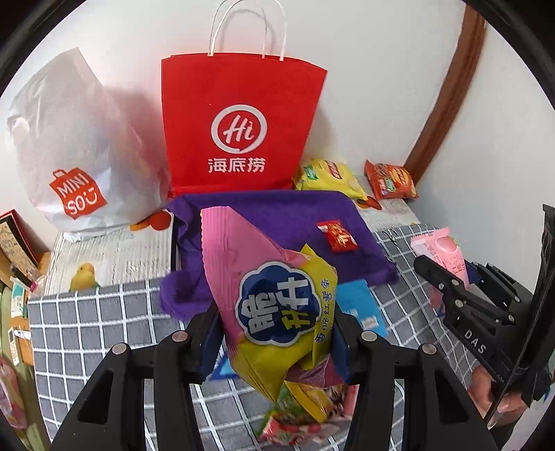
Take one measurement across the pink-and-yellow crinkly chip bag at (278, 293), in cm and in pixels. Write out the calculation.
True span ≈ 5.5 cm
Endpoints: (219, 310), (337, 278)
Apparent span = √((337 − 219)² + (310 − 278)²) = 122 px
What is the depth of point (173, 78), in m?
0.191
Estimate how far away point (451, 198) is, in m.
0.469
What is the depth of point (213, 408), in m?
0.184
